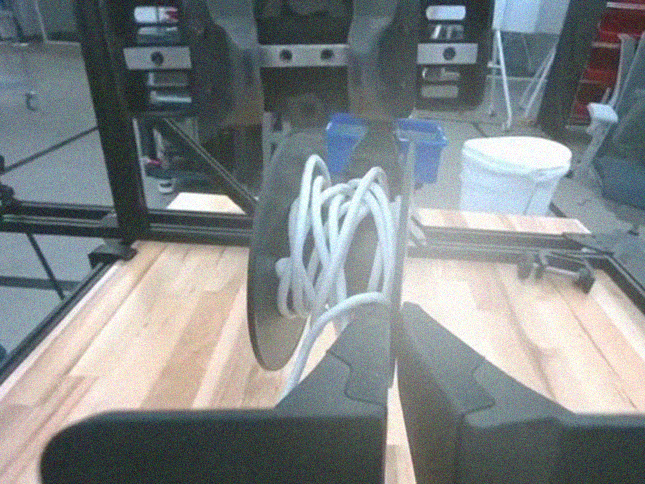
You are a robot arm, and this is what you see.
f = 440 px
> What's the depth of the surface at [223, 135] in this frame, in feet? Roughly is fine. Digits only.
9
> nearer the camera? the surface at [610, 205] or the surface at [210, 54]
surface at [210, 54]
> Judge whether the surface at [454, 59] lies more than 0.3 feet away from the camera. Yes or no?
yes
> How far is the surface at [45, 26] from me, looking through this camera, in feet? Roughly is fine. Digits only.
18
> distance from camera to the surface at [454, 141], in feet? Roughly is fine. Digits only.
12
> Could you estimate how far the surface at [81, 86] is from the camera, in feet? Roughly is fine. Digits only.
16
